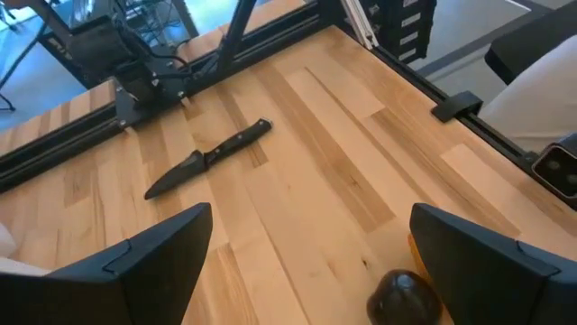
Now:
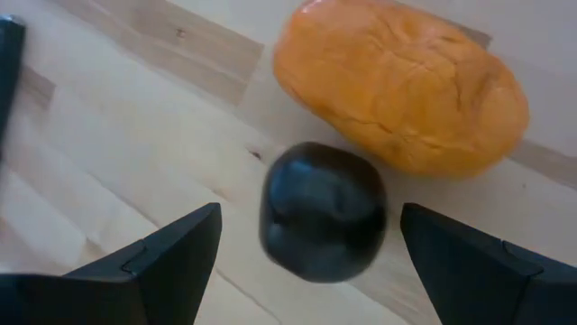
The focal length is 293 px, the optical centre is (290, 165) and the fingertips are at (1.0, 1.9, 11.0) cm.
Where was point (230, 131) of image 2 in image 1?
[356, 243]
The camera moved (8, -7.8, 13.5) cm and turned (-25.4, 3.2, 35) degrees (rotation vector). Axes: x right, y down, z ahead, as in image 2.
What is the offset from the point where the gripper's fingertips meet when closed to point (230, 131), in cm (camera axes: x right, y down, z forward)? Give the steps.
Same point in image 1: (356, 243)
Lens distortion: small
Corrected for the turn = (356, 243) rotated by (25.4, -3.2, -35) degrees = (334, 71)
Disparity in x = 334 - 230 = 104 px
Pixels from centre = 334 - 290 = 44 px
Depth = (focal length * move right - pixels from centre * move ahead) / disparity = (293 * 8 - 44 * 13.5) / 104 = (2344 - 594) / 104 = 1750 / 104 = 16.8 cm
Right of the camera = (x - centre x) * depth / focal length = (230 - 290) * 16.8 / 293 = -3.4 cm
Down from the camera = (y - centre y) * depth / focal length = (131 - 165) * 16.8 / 293 = -1.9 cm
Offset = (right, down, depth) - fingertips = (-3.4, -1.9, 16.8) - (1.0, 1.9, 11.0) = (-4.4, -3.8, 5.8) cm
Between the fingers? no
